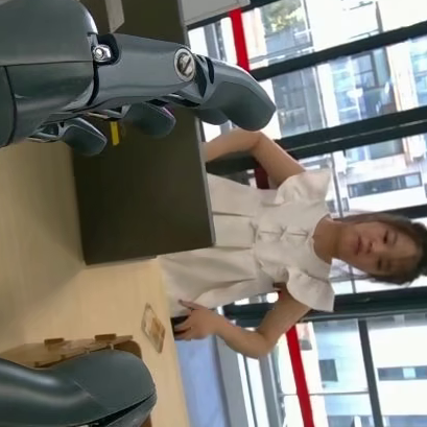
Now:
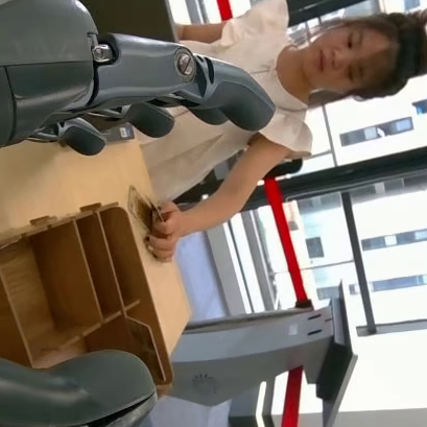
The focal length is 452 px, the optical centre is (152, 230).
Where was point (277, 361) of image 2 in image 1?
out of view
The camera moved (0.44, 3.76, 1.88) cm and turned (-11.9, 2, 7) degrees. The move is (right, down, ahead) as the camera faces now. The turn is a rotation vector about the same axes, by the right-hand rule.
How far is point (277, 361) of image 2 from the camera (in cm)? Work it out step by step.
Match in image 1: out of view, so can't triangulate
Depth ≈ 116.5 cm
